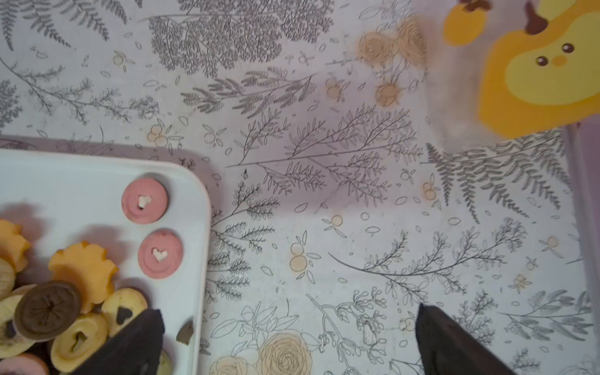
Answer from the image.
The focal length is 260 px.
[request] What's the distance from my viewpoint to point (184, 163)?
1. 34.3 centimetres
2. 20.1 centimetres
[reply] 2.
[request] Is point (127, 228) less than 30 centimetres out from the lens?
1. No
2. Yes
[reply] 2.
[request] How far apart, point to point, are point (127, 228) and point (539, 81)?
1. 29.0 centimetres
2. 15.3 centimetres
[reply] 1.
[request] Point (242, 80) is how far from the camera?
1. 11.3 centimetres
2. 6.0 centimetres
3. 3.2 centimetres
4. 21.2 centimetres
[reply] 4.
